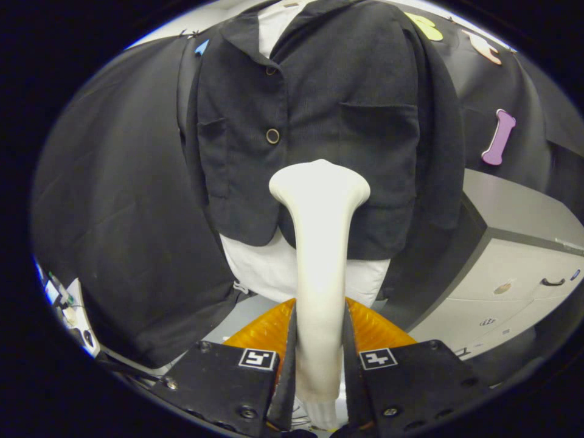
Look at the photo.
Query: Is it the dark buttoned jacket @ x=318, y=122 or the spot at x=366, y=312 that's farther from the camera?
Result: The dark buttoned jacket @ x=318, y=122.
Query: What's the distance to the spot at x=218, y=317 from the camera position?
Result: Roughly 104.5cm.
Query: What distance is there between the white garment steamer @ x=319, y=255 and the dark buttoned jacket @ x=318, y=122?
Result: Roughly 19.0cm.
